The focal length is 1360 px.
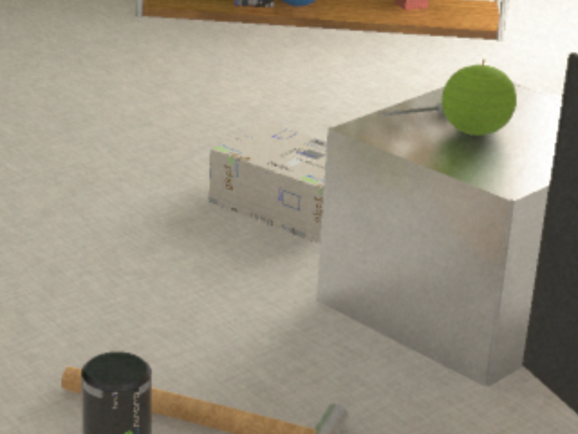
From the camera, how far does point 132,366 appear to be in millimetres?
1264

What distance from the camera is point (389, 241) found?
152.8 centimetres

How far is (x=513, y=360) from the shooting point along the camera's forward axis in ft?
4.96

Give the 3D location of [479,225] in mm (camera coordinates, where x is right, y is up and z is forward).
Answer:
(198, -9, 1430)

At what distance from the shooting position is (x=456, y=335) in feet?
4.92

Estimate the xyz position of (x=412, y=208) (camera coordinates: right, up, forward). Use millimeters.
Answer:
(134, 9, 1489)

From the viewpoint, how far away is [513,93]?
4.983ft

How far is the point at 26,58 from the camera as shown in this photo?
236.5 centimetres

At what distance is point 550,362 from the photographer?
1.30m

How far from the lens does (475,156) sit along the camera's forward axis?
1492mm

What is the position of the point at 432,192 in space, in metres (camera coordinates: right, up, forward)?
(0.152, 0.026, 1.462)

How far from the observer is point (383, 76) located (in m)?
2.36
